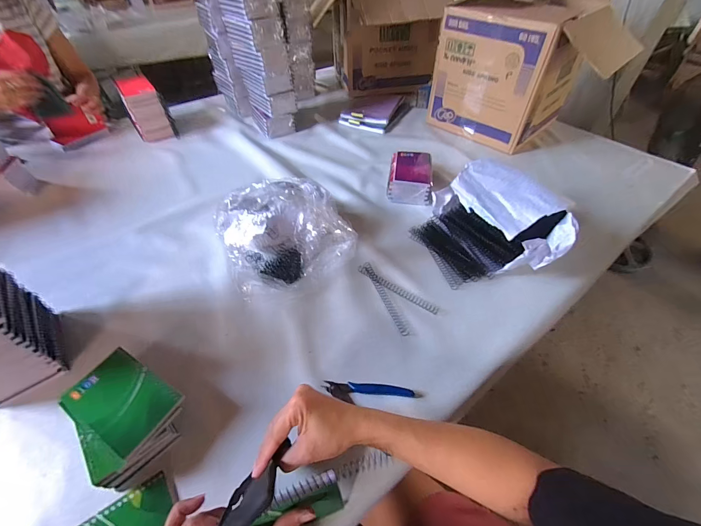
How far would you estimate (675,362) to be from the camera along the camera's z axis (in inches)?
50.16

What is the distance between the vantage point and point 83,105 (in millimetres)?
866

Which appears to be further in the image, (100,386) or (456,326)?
(456,326)

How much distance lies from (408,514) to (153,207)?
774 millimetres

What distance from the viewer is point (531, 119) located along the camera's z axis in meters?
0.795

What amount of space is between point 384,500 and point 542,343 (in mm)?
1099

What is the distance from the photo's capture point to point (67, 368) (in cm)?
46.8

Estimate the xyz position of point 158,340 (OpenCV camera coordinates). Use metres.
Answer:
(-0.301, 0.121, 0.499)

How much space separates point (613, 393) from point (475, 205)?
1.190 meters

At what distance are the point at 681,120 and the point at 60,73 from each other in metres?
2.112

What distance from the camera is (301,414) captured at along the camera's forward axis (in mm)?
324

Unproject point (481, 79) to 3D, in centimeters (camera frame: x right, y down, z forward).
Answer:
(33.1, -46.3, 80.5)

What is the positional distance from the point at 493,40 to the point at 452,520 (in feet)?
3.130

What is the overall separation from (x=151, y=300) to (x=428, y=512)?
56.3 centimetres

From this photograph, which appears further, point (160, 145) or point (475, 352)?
point (160, 145)

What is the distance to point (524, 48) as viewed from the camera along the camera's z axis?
27.61 inches

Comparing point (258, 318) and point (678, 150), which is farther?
point (678, 150)

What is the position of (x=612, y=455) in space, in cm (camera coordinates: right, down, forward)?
(90.8, 66.7, 110.4)

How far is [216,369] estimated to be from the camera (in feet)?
1.531

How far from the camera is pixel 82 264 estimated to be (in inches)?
23.86

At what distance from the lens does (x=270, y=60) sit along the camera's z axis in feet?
2.678

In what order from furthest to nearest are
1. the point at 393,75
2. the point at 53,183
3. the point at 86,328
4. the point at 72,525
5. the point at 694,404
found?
the point at 694,404 → the point at 393,75 → the point at 53,183 → the point at 86,328 → the point at 72,525

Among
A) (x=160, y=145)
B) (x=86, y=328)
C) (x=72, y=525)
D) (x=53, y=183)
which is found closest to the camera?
(x=72, y=525)
